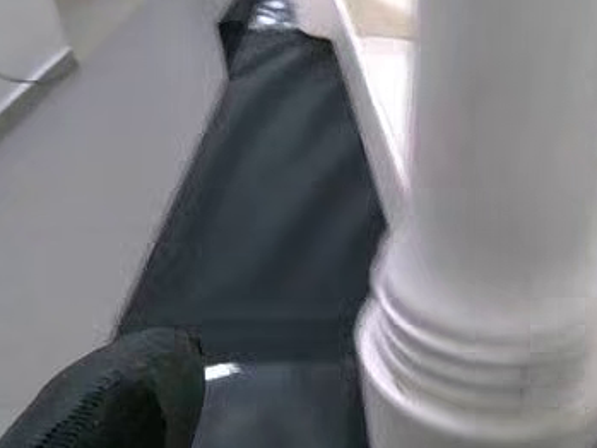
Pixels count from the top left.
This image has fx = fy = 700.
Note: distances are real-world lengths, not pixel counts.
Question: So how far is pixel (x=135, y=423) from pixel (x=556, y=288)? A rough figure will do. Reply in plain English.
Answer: That's roughly 7 cm.

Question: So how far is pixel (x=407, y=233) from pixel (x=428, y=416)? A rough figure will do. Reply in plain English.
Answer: That's roughly 3 cm.

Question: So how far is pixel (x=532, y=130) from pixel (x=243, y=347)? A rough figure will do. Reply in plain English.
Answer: That's roughly 10 cm.

